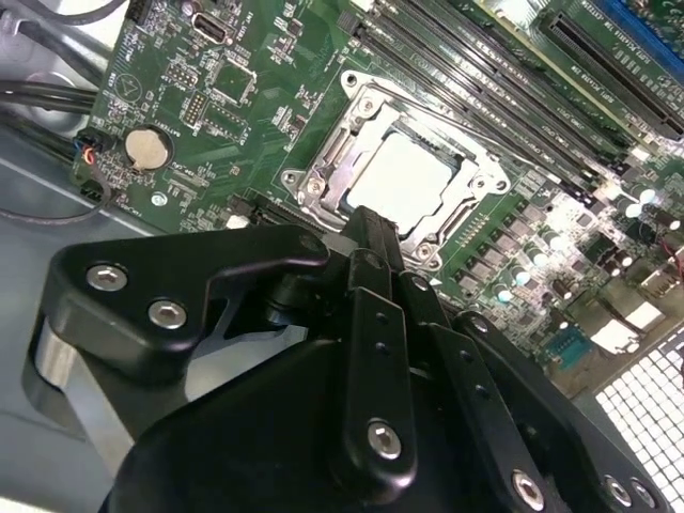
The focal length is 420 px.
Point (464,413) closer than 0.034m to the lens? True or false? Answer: False.
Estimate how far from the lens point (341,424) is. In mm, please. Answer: 63mm.
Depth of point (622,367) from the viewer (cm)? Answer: 24.1cm.
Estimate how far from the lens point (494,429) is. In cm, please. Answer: 7.4cm.
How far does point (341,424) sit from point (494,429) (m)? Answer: 0.030m.
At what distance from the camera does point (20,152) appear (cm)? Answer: 21.6cm.
